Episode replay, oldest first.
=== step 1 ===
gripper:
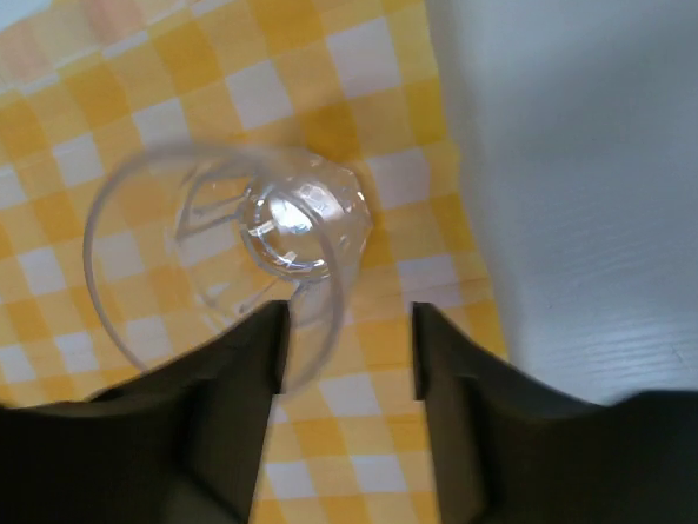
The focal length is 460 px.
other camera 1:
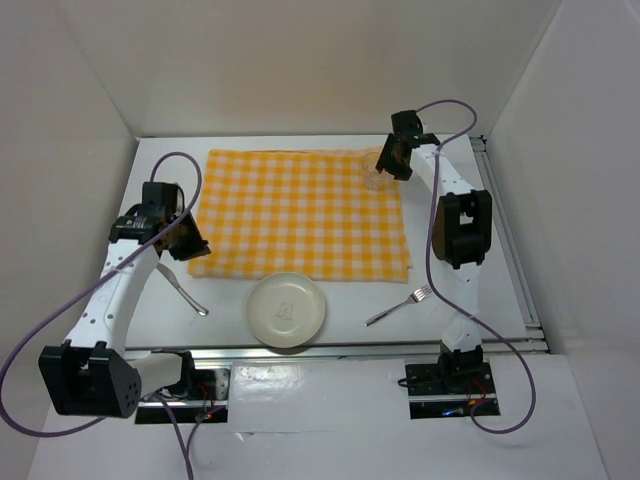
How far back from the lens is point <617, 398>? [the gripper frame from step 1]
20.3 cm
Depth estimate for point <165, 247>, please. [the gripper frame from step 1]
23.6 cm
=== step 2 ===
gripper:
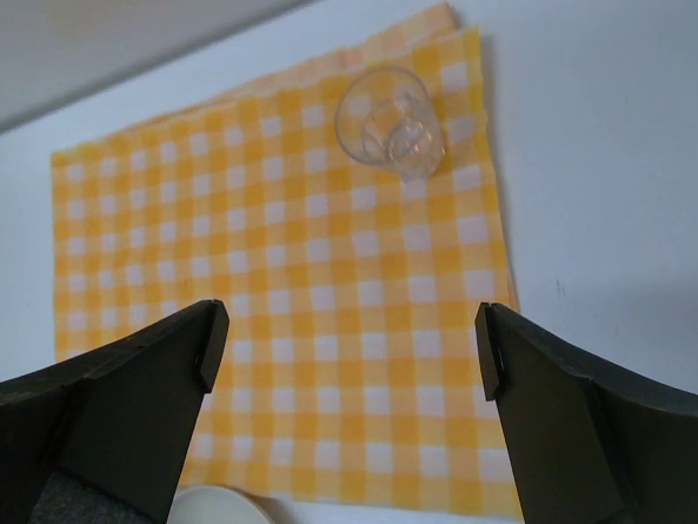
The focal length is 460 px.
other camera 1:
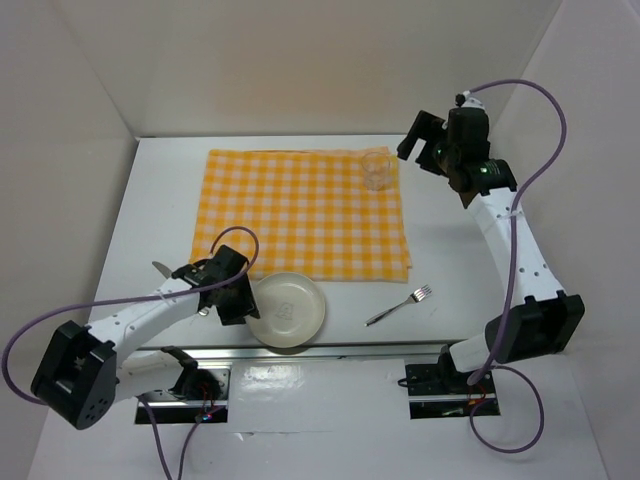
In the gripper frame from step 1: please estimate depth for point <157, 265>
24.0 cm
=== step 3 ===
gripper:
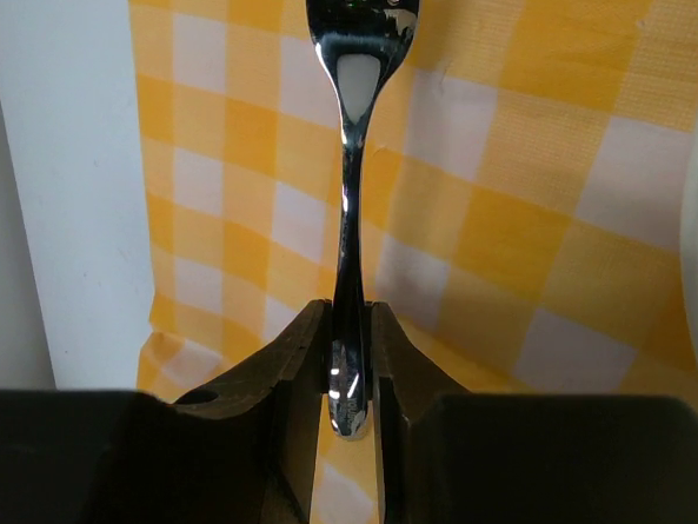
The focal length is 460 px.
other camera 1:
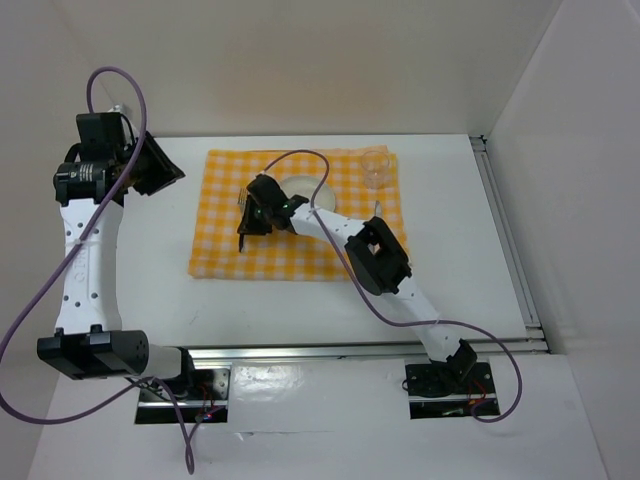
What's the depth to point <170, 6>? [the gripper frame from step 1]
19.8 cm
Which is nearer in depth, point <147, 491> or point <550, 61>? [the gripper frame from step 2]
point <147, 491>
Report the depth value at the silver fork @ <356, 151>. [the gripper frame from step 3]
12.4 cm
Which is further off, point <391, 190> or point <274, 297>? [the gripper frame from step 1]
point <274, 297>
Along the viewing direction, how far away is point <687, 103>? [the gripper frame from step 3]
8.6 cm
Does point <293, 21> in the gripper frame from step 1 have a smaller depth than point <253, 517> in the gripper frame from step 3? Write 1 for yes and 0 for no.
0
